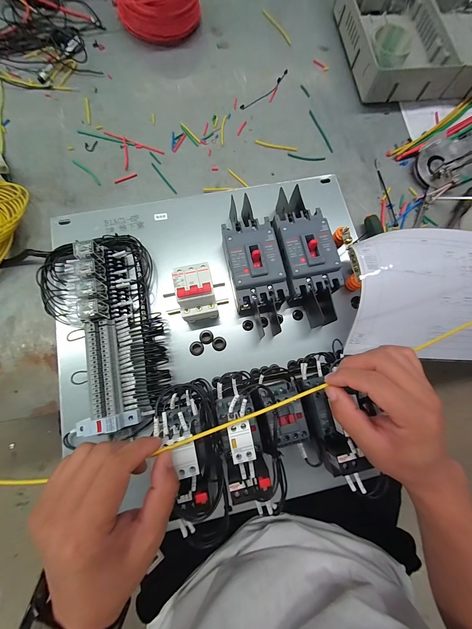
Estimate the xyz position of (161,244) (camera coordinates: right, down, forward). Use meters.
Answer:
(-0.130, -0.122, 0.426)

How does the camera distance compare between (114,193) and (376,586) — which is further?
(114,193)

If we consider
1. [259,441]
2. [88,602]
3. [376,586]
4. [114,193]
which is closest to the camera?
[88,602]

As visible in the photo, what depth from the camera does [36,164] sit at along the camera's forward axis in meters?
0.477

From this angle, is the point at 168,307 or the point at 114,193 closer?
the point at 168,307

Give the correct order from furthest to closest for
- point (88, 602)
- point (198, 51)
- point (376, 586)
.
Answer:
point (198, 51)
point (376, 586)
point (88, 602)

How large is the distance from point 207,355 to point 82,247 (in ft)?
0.786

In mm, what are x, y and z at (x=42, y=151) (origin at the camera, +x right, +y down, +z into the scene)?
(-382, -322, 483)

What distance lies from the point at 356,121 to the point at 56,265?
0.651m

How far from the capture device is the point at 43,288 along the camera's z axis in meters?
0.379

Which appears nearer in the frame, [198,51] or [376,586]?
[376,586]

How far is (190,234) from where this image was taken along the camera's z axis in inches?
17.07

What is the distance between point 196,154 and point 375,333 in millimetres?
471

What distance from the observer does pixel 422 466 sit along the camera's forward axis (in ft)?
0.707

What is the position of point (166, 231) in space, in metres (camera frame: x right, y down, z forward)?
(-0.123, -0.148, 0.433)

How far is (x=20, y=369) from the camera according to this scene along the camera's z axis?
14.91 inches

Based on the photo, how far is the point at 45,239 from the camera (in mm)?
433

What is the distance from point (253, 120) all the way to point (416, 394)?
577 millimetres

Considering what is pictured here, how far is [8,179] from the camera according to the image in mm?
464

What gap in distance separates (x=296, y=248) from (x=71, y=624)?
0.423 meters

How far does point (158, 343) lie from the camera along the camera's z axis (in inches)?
14.97

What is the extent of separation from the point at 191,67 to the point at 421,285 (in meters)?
0.668

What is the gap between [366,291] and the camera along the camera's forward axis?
0.341m
